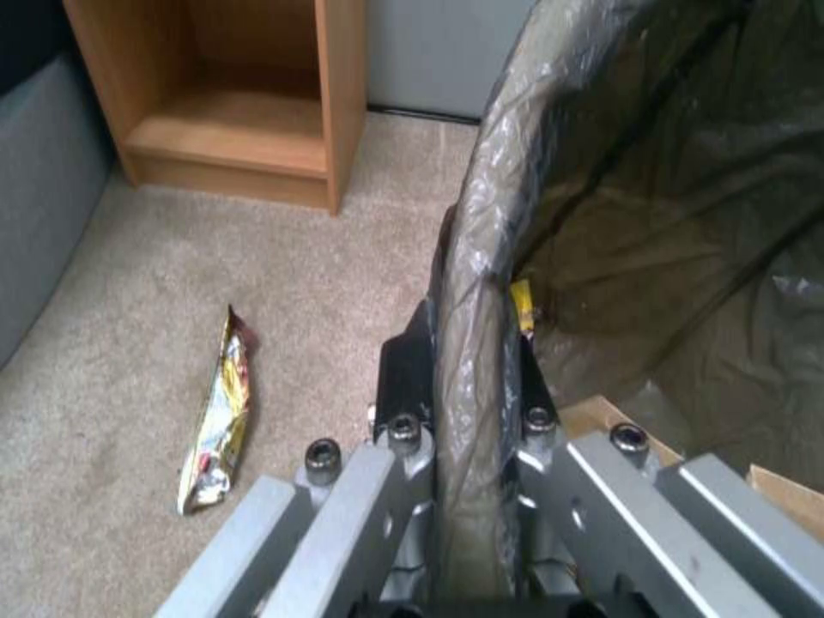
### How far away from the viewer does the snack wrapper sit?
55.0 centimetres

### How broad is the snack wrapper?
6.0 centimetres

